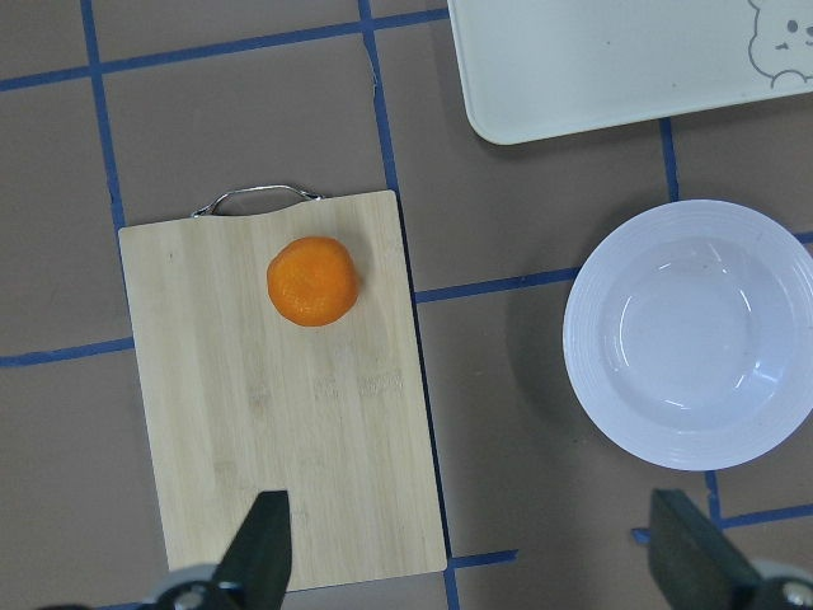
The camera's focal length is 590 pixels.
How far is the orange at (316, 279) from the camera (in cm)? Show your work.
True size ≈ 7.0 cm
Opposite edges: (272, 302), (352, 261)
Apparent size = √((352 − 272)² + (302 − 261)²) = 90 px
Depth = focal length × true size / apparent size = 590 × 7.0 / 90 = 45.9 cm
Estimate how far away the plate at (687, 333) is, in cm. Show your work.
True size ≈ 22.4 cm
Opposite edges: (687, 201), (687, 469)
Apparent size = 469 − 201 = 268 px
Depth = focal length × true size / apparent size = 590 × 22.4 / 268 = 49.3 cm
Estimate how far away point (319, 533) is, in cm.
52.4
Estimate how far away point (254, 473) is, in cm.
52.2
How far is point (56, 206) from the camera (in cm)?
52.0
